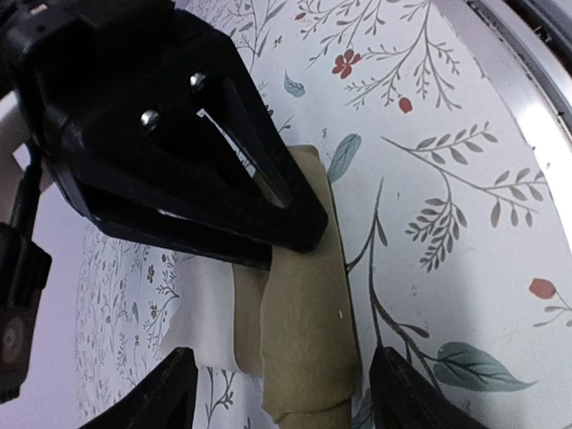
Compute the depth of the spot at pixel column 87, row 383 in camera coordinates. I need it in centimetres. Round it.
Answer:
~38 centimeters
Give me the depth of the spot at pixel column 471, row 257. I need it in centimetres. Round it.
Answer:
~8 centimeters
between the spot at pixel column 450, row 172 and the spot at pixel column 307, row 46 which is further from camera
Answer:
the spot at pixel column 307, row 46
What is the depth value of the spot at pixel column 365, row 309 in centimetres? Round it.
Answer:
~11 centimeters
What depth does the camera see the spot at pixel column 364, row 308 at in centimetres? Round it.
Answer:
~11 centimeters
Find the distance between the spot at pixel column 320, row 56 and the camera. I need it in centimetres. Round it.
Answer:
~16 centimeters
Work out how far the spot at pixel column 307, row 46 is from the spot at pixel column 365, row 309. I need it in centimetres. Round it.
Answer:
~16 centimeters
